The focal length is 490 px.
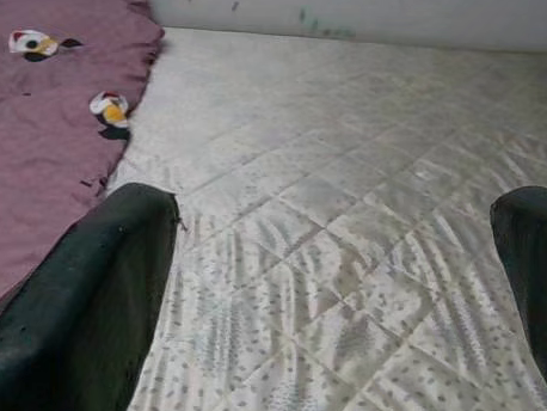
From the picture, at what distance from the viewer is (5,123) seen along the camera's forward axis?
81.1 cm

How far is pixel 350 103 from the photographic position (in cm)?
102.8

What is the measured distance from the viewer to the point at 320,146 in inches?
34.80

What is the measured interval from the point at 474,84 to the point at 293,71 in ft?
1.49

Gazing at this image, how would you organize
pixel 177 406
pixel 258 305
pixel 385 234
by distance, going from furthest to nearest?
pixel 385 234 → pixel 258 305 → pixel 177 406

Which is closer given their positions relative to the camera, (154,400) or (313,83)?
(154,400)

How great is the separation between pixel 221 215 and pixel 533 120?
2.496 ft

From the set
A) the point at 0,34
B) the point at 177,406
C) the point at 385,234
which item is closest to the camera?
the point at 177,406

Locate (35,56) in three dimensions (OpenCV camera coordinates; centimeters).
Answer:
(-48.0, -30.1, 99.4)

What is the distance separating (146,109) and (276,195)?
341 millimetres

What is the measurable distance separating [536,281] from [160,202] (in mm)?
71

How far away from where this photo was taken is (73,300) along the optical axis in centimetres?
6.4

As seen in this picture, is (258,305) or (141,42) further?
(141,42)

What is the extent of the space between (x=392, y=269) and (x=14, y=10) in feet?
3.17

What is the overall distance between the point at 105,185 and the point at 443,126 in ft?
2.18

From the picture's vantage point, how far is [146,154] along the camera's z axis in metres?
0.82

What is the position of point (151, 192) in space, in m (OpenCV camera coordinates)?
(-0.023, -0.003, 0.094)

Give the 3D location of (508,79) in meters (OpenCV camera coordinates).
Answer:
(0.608, -0.326, 1.218)

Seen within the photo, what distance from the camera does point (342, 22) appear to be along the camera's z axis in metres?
1.32

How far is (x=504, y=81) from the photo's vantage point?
47.32 inches

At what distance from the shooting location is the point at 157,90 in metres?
0.99

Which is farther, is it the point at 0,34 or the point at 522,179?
the point at 0,34

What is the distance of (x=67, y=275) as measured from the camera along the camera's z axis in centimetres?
6.7
